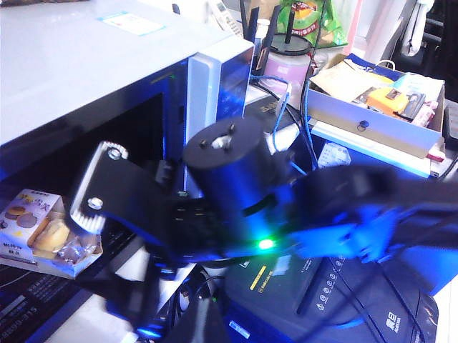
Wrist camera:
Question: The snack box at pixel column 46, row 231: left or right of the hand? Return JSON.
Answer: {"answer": "left"}

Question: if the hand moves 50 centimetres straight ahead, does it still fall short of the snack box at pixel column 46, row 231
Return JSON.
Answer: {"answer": false}

